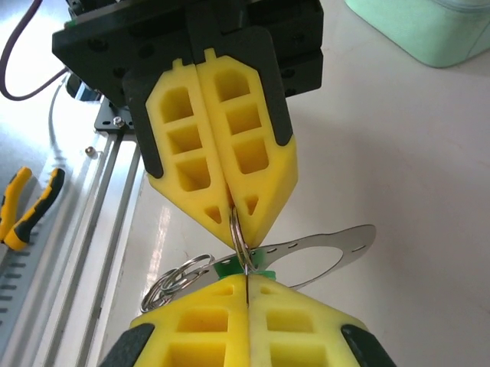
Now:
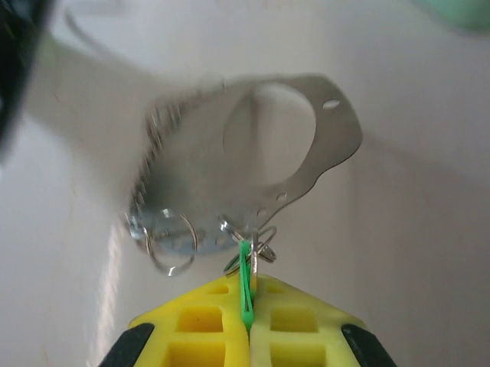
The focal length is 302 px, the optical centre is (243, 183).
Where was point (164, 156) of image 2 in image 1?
hidden
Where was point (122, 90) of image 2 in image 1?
hidden
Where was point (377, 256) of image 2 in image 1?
[375, 192]
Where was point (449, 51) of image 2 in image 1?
[424, 79]
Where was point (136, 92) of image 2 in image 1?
hidden
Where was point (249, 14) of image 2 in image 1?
hidden
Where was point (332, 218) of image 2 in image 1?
[347, 172]
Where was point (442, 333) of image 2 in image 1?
[415, 233]
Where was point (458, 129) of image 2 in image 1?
[428, 124]
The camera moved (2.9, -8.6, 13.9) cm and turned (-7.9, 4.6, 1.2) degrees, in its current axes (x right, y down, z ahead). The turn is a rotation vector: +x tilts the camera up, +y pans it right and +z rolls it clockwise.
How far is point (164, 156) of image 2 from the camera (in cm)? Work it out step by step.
In image 1: hidden, so can't triangulate
Estimated depth: about 21.5 cm
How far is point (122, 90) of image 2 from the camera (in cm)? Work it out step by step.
In image 1: hidden, so can't triangulate
Estimated depth: about 23.9 cm
